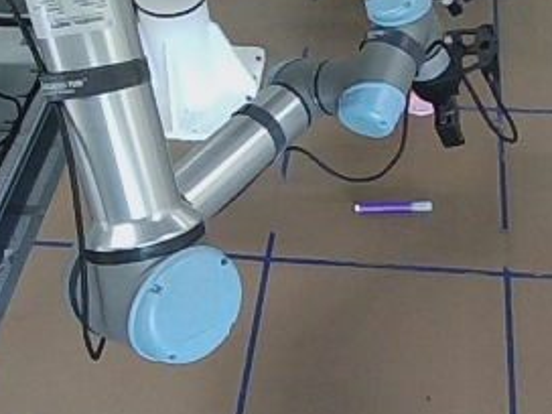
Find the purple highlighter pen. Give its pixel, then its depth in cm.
(406, 208), 131.4 cm
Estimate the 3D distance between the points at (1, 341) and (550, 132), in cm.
103.5
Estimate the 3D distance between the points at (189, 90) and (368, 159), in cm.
36.1
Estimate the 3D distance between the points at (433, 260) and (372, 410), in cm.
29.5
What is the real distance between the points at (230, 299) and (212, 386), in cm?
41.9
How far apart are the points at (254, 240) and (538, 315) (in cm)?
48.9
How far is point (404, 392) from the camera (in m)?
1.119
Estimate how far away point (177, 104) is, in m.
1.389
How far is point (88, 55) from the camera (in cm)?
62.5
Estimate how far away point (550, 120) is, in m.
1.453
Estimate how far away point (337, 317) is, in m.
1.188
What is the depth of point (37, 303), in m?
1.201
